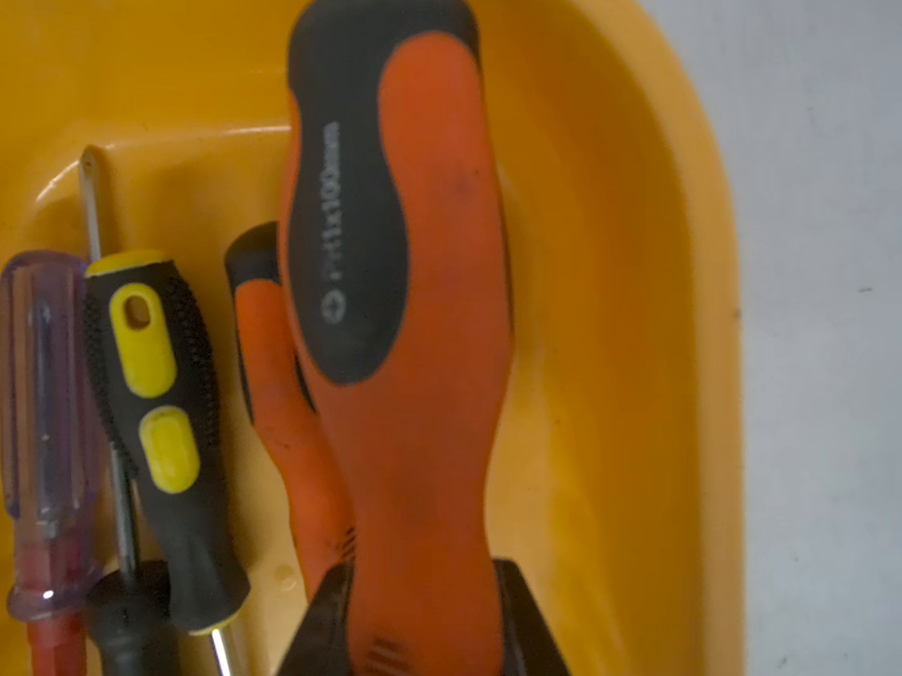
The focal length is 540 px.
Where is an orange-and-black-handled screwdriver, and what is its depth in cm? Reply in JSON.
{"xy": [391, 243], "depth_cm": 6.5}
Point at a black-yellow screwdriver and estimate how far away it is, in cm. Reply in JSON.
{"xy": [147, 334], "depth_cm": 11.5}
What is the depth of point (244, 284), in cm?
11.2
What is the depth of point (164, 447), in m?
0.117
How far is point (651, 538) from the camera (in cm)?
8.6
